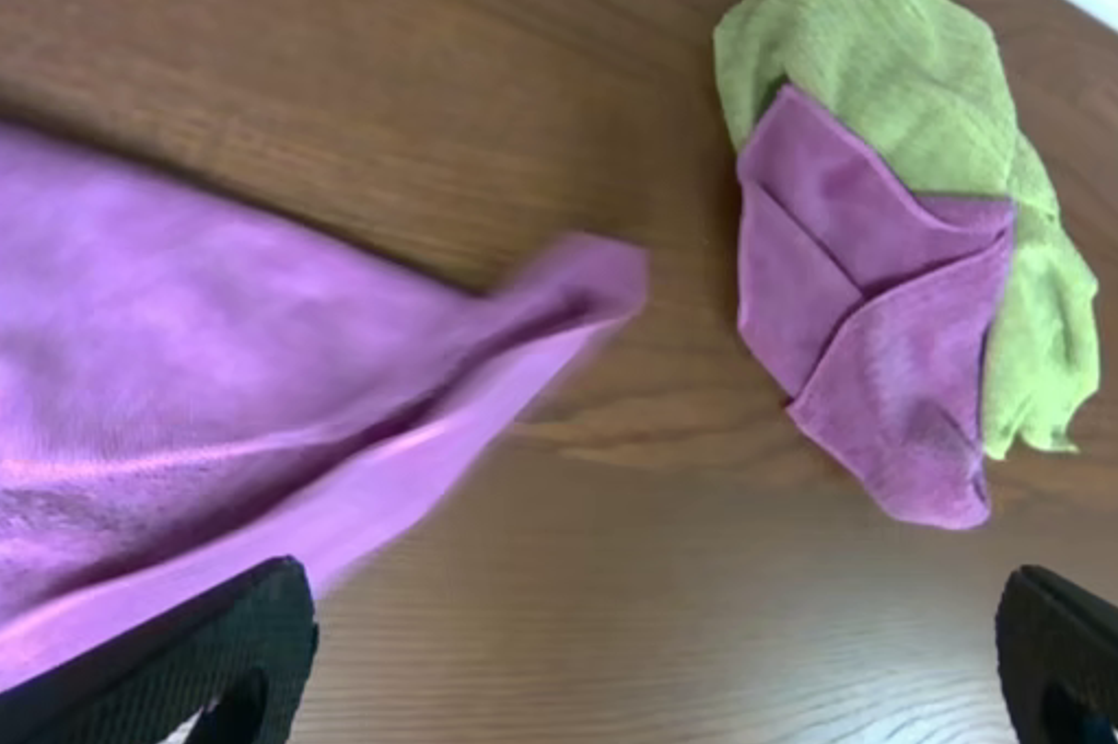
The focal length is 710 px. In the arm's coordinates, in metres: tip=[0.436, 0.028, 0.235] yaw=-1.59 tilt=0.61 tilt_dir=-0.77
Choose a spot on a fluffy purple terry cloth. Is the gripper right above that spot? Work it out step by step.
Fluffy purple terry cloth: pixel (869, 263)
Where the gripper would land: (415, 438)
Error right in the image ≈ 0.233 m
Error up in the image ≈ 0.088 m
Image right, in the arm's axes = (cos(yaw), sin(yaw)) = (cos(-1.59), sin(-1.59)) = (-0.019, -1.000)
Image up, in the arm's axes = (-sin(yaw), cos(yaw)) = (1.000, -0.019)
Move = error right × image right + error up × image up = 0.233 × (-0.019, -1.000) + 0.088 × (1.000, -0.019) = (0.084, -0.235) m
New position = tip + move = (0.436, 0.028) + (0.084, -0.235) = (0.520, -0.207) m
Length of the move = √(0.084² + (-0.235)²) = 0.250 m
Lined up (within 0.02 m)? 0.250 ≥ 0.02, so no
